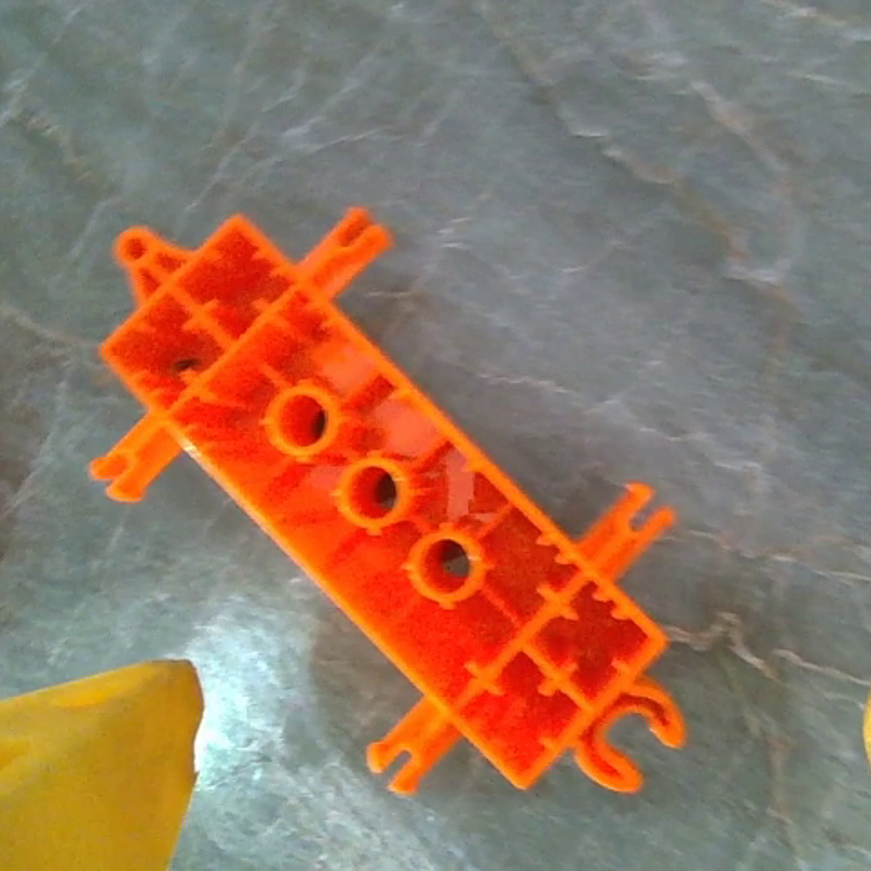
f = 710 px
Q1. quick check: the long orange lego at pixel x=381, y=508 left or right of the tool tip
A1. The answer is left.

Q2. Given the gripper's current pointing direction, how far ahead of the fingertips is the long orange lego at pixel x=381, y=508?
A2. 2.9 cm along the approach axis.

